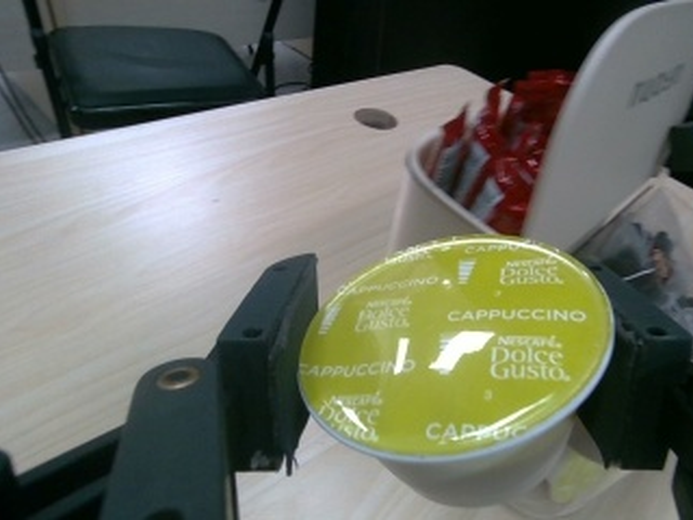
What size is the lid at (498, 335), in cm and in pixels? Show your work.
Physical size ~ 5.2 cm
Endpoints: (300, 385), (608, 308)
Apparent size = sqrt((608 - 300)**2 + (385 - 308)**2) = 317 px
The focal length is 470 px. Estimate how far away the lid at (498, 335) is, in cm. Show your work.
Depth = focal length * physical size / apparent size = 470 * 5.2 / 317 = 7.7 cm
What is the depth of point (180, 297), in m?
0.297
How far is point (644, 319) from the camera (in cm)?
7.5
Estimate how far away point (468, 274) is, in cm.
8.8
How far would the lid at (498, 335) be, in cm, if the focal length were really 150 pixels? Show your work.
Depth = focal length * physical size / apparent size = 150 * 5.2 / 317 = 2.5 cm
